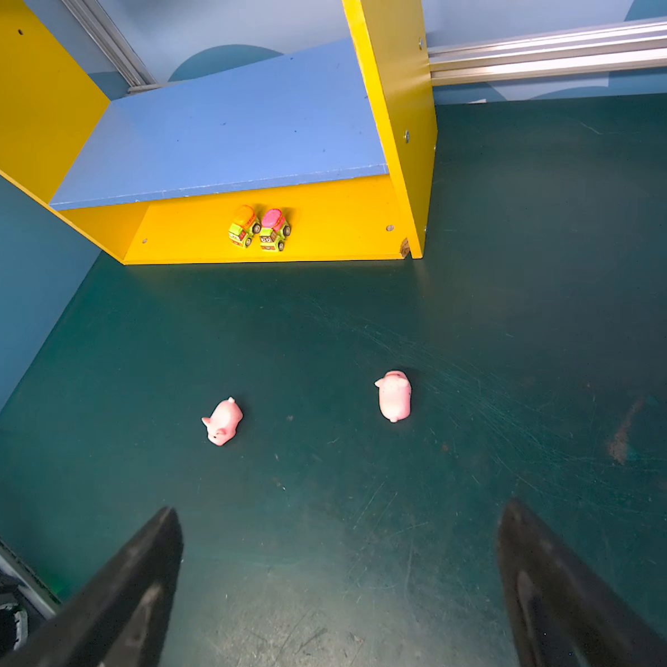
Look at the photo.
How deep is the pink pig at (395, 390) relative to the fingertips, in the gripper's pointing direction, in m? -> 0.232 m.
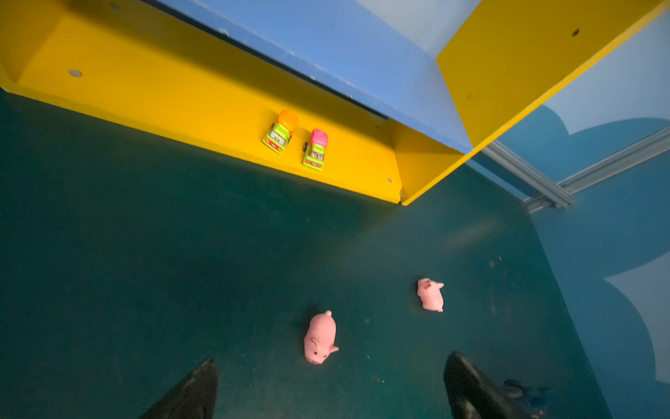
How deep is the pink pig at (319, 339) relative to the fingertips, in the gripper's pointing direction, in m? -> 0.104 m.
